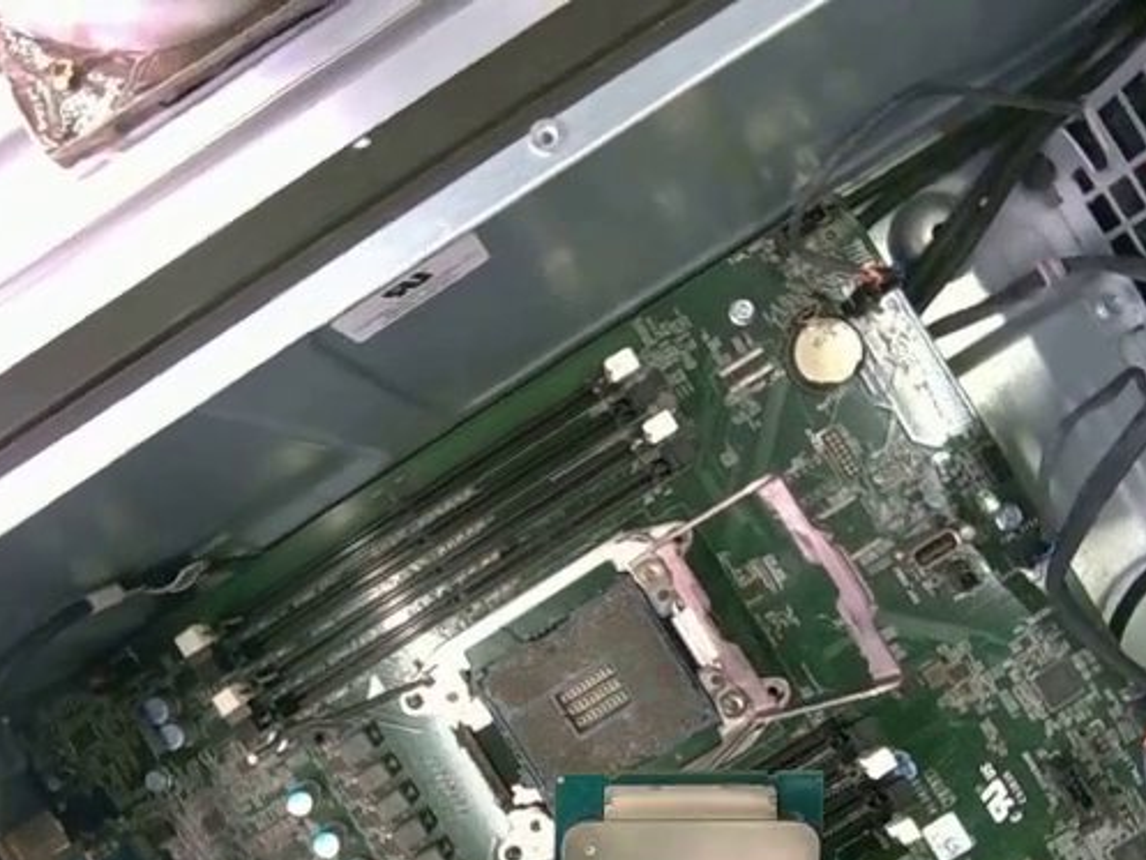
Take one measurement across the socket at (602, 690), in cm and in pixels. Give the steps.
Actual span ≈ 5.9 cm
Edges: (515, 747), (677, 641)
Span in pixels = √((677 − 515)² + (747 − 641)²) = 194 px
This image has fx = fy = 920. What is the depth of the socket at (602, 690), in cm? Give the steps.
Depth = focal length × actual span ÷ span in pixels = 920 × 5.9 ÷ 194 = 28.0 cm
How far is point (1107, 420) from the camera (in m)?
0.288
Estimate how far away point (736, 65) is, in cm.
13.3
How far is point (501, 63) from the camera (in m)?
0.125
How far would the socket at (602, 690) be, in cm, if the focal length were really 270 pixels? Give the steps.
Depth = focal length × actual span ÷ span in pixels = 270 × 5.9 ÷ 194 = 8.2 cm
